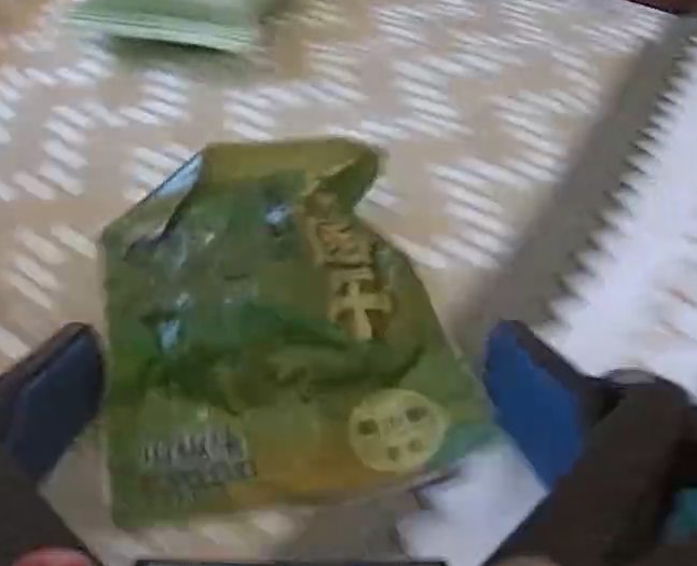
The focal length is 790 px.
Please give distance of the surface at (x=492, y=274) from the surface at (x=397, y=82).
8.7 cm
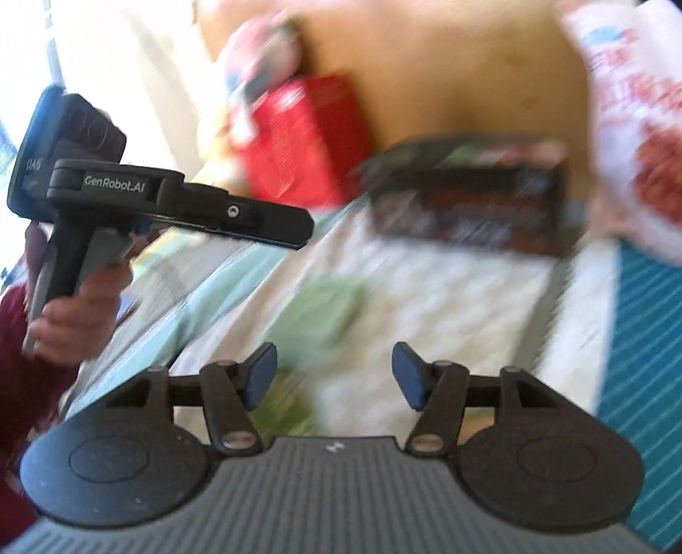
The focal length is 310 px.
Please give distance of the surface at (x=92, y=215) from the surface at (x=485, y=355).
22.7 cm
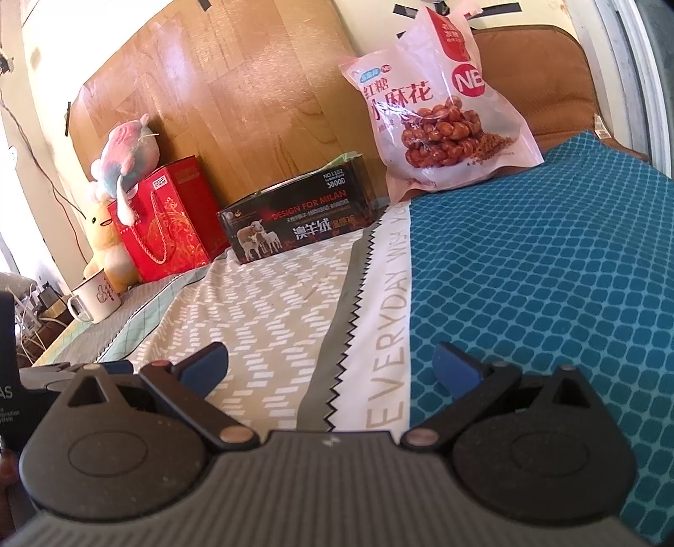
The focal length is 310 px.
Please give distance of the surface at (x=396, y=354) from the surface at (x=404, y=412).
4.0 cm
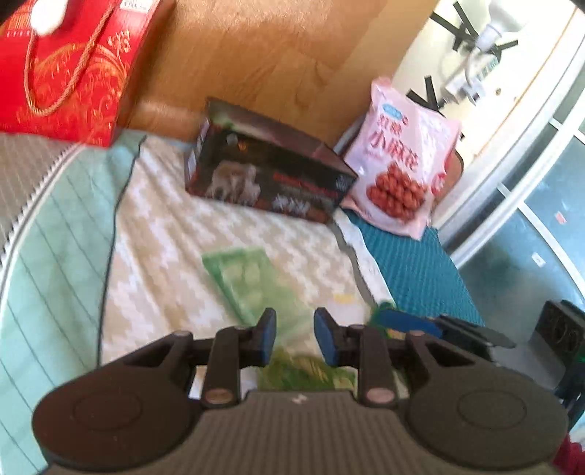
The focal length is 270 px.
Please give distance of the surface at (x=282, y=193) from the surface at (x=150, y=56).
27.9 cm
